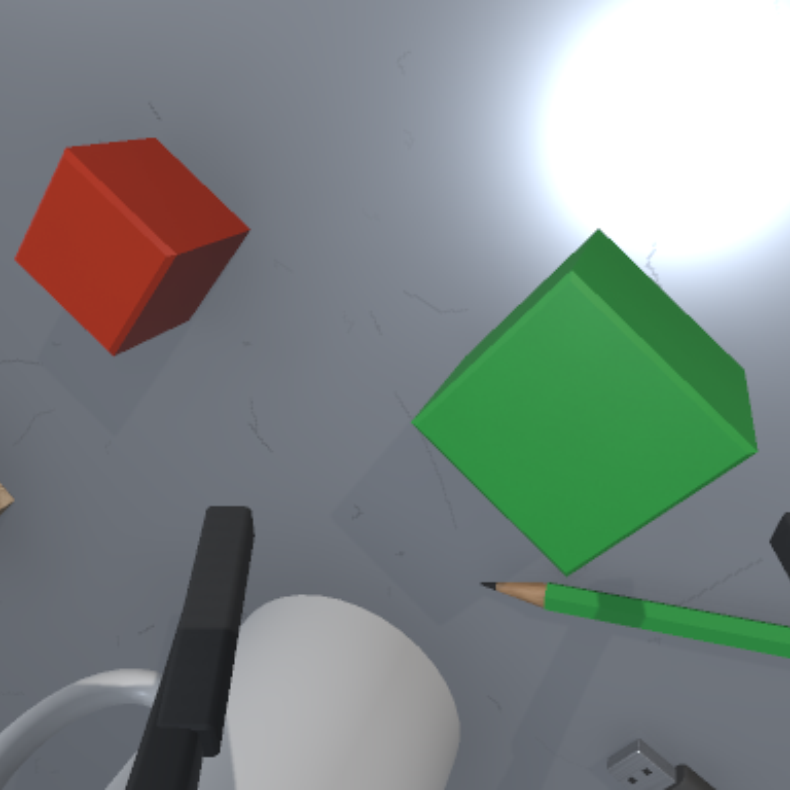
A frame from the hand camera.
The block at 591,408, relative to the gripper: left side or right side? -> right
The pencil, relative to the gripper: left side or right side? -> right
The cube at 128,241, relative to the gripper: left side or right side? -> left
Camera-to-block at 591,408 range? Round it. -> about 12 cm
How much reach is still needed along the approach axis to get level with the pencil? Round it. -> about 2 cm
How far does the cube at 128,241 lie from the point of view of this shot? Round it. -> about 16 cm
How far in the gripper's pointing direction does the point at 540,468 lie beyond the fingertips? Round it. -> about 1 cm
